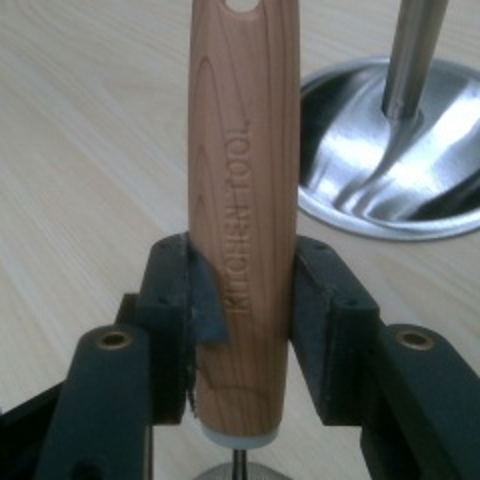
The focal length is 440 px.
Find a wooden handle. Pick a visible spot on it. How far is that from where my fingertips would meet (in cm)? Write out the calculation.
Where the fingertips would meet: at (231, 265), depth ≈ 11.2 cm
Wooden handle: at (243, 65), depth ≈ 7.9 cm
Forward = object depth - fingertip depth = 7.9 - 11.2 = -3.3 cm
Right of the fingertips ≈ 0.0 cm
Down from the fingertips ≈ -3.8 cm
Total distance = √(forward² + right² + down²) = √((-3.3)² + 0.0² + (-3.8)²) = 5.0 cm
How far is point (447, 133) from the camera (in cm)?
23.3
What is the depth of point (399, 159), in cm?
22.9
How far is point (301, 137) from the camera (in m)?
0.251
